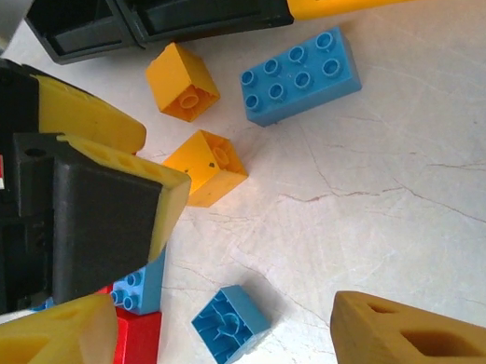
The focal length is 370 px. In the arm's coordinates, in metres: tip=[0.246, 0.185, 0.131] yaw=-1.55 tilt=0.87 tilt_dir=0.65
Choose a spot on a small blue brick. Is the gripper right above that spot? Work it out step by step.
Small blue brick: at (230, 326)
Going straight down, the gripper lands at: (355, 280)
Error right in the image ~ -0.072 m
Error up in the image ~ -0.029 m
Image right, in the arm's axes = (cos(yaw), sin(yaw)) = (cos(-1.55), sin(-1.55)) = (0.021, -1.000)
Image up, in the arm's axes = (-sin(yaw), cos(yaw)) = (1.000, 0.021)
Move = error right * image right + error up * image up = -0.072 * (0.021, -1.000) + (-0.029) * (1.000, 0.021) = (-0.031, 0.071) m
Goal = tip + move = (0.246, 0.185) + (-0.031, 0.071) = (0.215, 0.256) m
Length of the move = sqrt((-0.031)**2 + 0.071**2) = 0.077 m
Lined up (within 0.02 m)? 0.077 >= 0.02, so no
